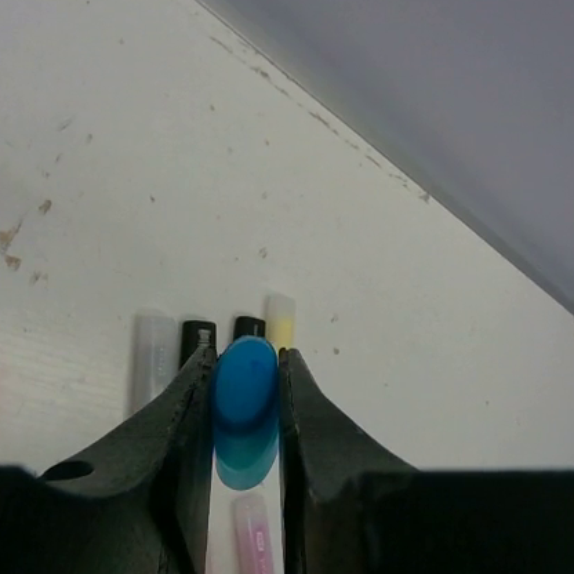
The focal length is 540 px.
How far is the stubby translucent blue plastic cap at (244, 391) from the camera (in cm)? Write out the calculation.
True size ≈ 3.7 cm
Edges: (244, 337), (244, 489)
Apparent size = 489 − 337 = 152 px
Depth = focal length × true size / apparent size = 540 × 3.7 / 152 = 13.1 cm
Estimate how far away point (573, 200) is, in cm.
57.8
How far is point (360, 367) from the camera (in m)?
0.470
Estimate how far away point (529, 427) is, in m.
0.655
